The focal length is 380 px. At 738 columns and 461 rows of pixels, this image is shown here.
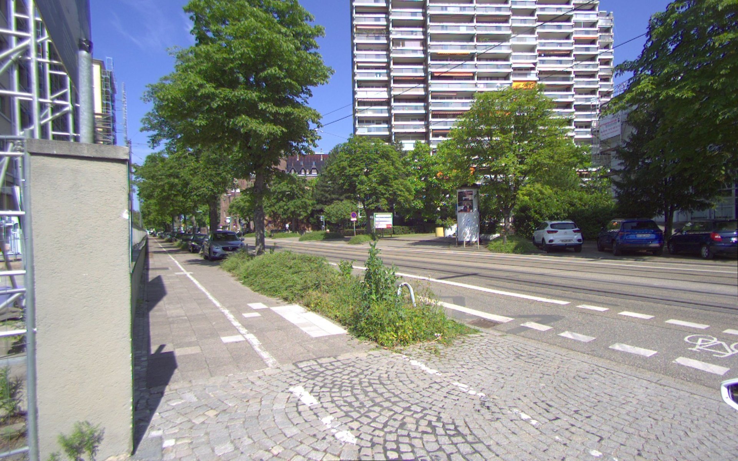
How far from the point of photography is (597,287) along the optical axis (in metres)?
8.48

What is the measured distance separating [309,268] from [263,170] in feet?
21.3

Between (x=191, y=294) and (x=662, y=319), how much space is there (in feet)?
29.3

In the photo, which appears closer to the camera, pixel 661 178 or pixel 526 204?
pixel 661 178

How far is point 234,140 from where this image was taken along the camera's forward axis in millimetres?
15453

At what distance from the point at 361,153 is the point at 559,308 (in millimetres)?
32904

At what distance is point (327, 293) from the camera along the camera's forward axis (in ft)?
25.9

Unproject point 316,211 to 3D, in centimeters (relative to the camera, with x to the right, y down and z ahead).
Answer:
(-907, -337, 6220)

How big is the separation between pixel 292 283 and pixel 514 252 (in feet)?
43.4

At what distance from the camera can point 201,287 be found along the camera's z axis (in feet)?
31.4

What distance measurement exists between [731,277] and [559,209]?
17.5 m

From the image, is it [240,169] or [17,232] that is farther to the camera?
[240,169]

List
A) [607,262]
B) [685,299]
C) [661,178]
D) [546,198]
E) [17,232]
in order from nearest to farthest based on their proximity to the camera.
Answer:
[17,232] → [685,299] → [607,262] → [661,178] → [546,198]

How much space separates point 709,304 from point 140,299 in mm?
10723

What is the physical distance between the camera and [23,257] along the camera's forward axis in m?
2.18

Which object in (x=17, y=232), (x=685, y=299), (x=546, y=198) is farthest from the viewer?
(x=546, y=198)

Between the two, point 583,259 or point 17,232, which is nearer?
point 17,232

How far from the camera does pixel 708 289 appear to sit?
26.1ft

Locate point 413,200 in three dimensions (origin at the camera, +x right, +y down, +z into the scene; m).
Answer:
(5.31, -4.02, 48.29)

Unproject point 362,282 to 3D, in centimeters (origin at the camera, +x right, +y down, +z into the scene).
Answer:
(-15, 72, 573)

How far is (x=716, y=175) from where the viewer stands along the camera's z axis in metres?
20.2

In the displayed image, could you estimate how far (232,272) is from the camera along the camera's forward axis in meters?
12.6

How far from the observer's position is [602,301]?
24.0 ft
